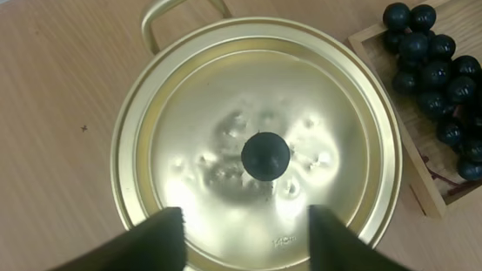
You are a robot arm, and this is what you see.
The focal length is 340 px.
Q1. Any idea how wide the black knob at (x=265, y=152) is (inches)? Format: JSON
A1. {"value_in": 1}

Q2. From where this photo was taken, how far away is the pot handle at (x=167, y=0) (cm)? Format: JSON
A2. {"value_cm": 18}

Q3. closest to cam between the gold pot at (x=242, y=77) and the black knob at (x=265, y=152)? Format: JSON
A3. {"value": "black knob"}

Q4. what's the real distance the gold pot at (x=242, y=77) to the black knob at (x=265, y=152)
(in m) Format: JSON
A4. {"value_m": 0.06}

